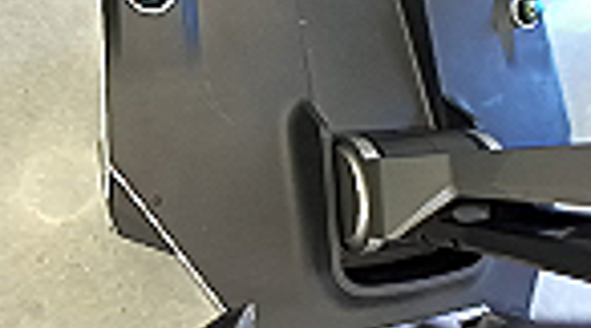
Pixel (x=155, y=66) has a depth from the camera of four hundred millimetres.
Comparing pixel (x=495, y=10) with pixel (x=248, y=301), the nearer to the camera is pixel (x=248, y=301).
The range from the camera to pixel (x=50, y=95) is six hundred sixty-six millimetres.
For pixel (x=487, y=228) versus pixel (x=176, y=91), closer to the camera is pixel (x=487, y=228).
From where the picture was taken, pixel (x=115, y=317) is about six hundred eighty-eight millimetres away.
